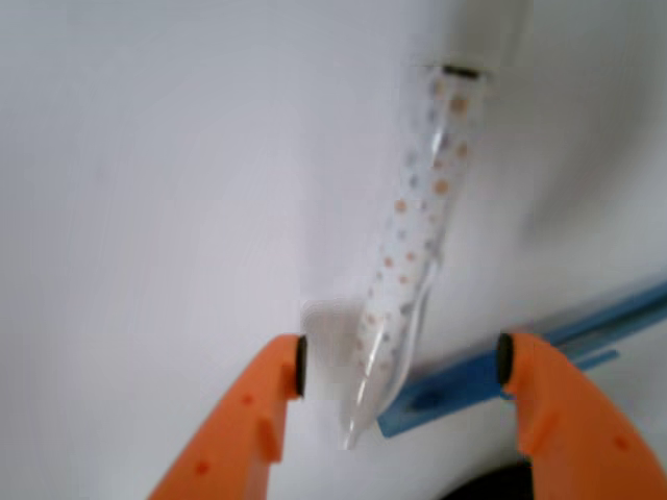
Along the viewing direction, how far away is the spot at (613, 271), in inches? Looks like 4.0 in.
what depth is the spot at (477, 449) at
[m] It's roughly 0.123 m from the lens.
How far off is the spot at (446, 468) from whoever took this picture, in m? About 0.124 m.
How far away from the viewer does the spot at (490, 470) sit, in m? Depth: 0.130 m.
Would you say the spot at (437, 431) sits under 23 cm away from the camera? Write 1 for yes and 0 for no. 1
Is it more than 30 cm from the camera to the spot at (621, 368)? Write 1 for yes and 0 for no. 0
